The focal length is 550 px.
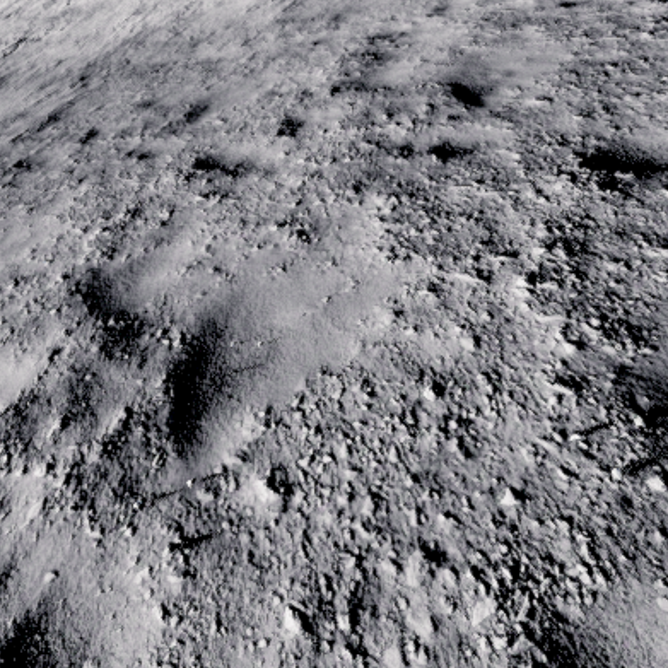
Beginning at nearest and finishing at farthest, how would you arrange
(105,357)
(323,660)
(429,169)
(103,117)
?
1. (323,660)
2. (105,357)
3. (429,169)
4. (103,117)

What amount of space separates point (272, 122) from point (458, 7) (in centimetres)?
406

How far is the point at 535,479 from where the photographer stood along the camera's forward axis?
2.14 metres

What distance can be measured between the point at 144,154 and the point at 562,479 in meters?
6.38

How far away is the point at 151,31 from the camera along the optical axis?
15201mm

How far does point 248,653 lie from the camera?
201cm

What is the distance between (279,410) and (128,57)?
13517 millimetres

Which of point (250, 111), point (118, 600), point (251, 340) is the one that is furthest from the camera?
point (250, 111)

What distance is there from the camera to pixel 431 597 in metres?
1.96

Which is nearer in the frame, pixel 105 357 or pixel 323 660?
pixel 323 660

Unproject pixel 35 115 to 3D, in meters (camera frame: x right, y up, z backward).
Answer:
(-6.07, 4.47, -10.79)

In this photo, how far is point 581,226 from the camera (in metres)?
3.18

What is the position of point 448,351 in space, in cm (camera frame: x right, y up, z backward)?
(58, -7, -276)

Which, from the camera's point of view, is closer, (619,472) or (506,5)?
(619,472)

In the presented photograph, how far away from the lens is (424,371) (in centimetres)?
271

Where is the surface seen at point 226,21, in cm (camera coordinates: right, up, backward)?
(-269, 783, -1292)

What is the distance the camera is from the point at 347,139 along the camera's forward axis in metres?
5.26

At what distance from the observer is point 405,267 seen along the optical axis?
134 inches

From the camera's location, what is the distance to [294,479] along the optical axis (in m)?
2.47

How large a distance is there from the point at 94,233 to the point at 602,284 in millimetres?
4540

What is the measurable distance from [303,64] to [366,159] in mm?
4316

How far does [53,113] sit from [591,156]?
10.4 m
